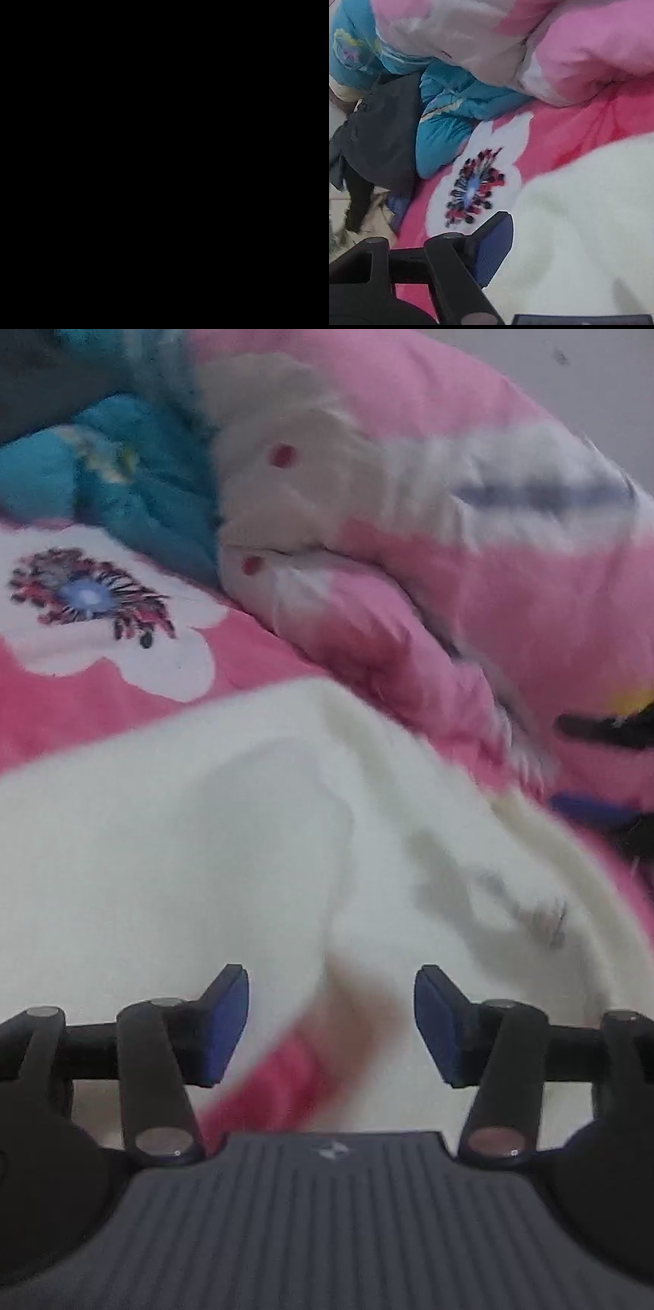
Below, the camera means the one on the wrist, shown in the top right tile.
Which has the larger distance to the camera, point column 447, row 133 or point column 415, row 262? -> point column 447, row 133
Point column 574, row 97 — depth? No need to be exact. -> 0.36 m
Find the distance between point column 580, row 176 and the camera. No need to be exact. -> 0.30 m
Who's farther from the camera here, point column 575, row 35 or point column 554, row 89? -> point column 554, row 89
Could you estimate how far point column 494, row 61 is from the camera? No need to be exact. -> 0.37 m
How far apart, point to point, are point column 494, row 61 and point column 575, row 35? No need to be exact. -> 0.10 m
